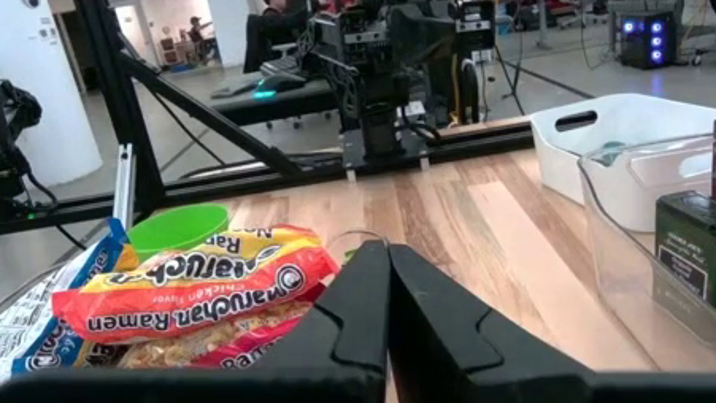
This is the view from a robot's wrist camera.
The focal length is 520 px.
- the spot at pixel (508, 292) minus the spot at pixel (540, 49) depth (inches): -187.8
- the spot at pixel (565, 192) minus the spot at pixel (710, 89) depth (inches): -126.8
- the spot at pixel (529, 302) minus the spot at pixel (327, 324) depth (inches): 13.7
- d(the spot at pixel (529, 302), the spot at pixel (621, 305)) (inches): 2.6
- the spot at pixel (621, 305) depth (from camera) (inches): 15.1
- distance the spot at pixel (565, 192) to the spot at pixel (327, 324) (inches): 22.4
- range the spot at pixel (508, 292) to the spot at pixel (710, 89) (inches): 167.8
